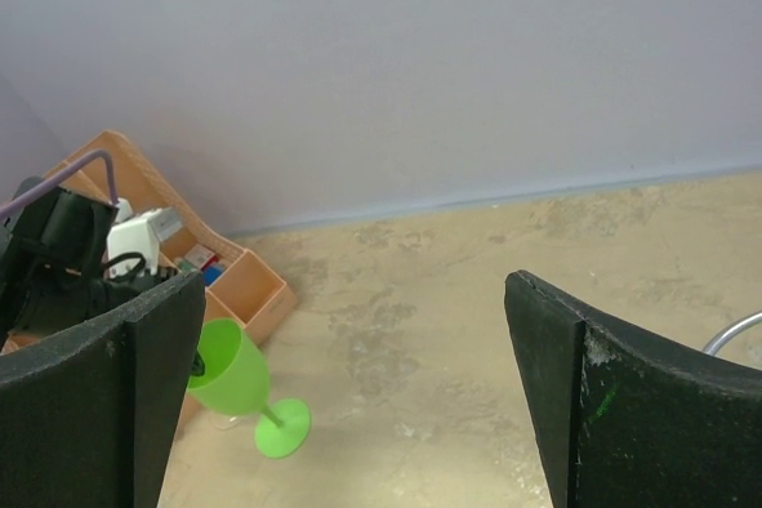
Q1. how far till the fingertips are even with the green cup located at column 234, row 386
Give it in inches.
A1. 4.2 inches

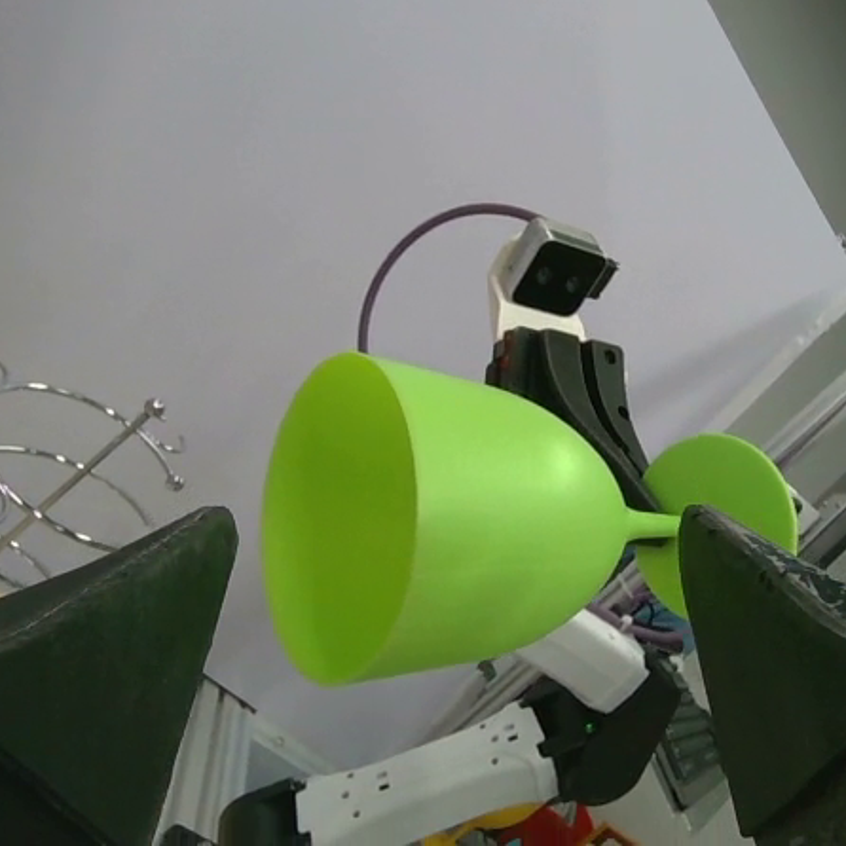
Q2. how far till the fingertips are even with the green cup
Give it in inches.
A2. 0.3 inches

